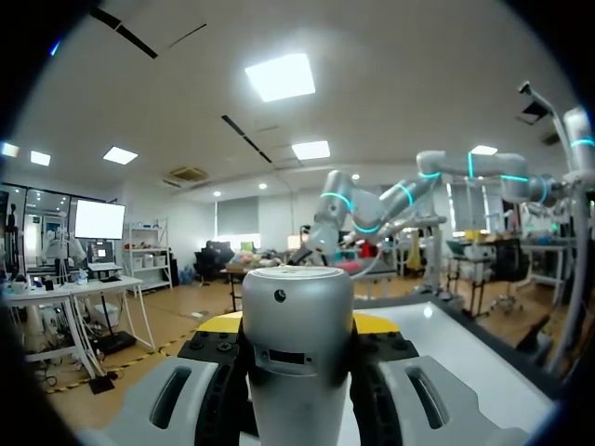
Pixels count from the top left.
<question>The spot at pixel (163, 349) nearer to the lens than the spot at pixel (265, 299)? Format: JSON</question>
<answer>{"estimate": false}</answer>
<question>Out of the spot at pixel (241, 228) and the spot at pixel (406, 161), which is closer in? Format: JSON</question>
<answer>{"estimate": "spot at pixel (406, 161)"}</answer>
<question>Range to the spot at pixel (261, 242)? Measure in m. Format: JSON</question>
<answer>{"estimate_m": 5.20}</answer>
